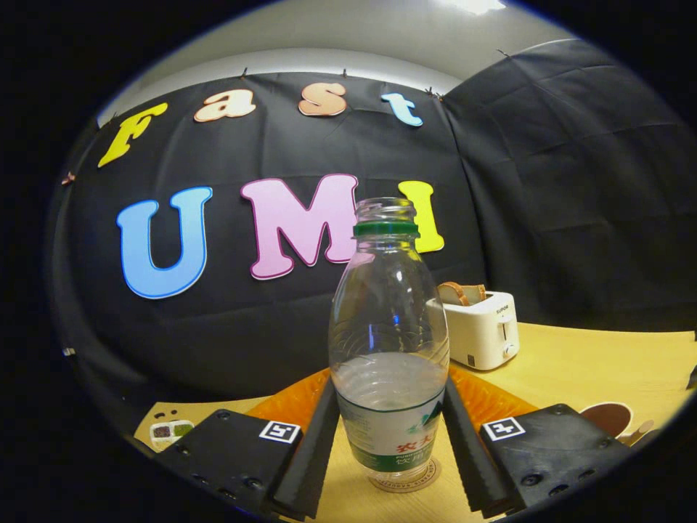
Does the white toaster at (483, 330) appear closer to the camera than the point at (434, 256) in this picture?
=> yes
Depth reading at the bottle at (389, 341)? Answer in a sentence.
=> The camera is 3.5 inches from the bottle at (389, 341).
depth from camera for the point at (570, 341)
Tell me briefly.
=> Maybe 13.0 inches.
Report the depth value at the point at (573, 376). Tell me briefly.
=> Approximately 8.6 inches.
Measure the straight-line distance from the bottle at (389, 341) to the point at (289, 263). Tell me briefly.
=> Looks like 21.0 inches.
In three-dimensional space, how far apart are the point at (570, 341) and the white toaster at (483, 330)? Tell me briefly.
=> Close to 10.2 inches.
